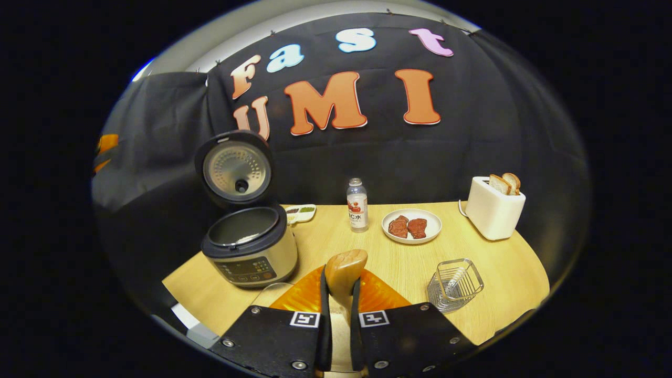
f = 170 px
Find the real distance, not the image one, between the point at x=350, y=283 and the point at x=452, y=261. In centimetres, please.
23.3
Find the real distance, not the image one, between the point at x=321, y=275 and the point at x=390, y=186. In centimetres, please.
67.2
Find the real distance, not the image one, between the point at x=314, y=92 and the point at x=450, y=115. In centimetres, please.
60.8
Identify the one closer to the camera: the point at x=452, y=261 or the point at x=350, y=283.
point at x=350, y=283
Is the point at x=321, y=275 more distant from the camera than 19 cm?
no
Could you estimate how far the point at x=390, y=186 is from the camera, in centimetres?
73.5
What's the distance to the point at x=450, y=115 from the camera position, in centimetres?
52.0
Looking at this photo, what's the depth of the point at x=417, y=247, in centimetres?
41.8
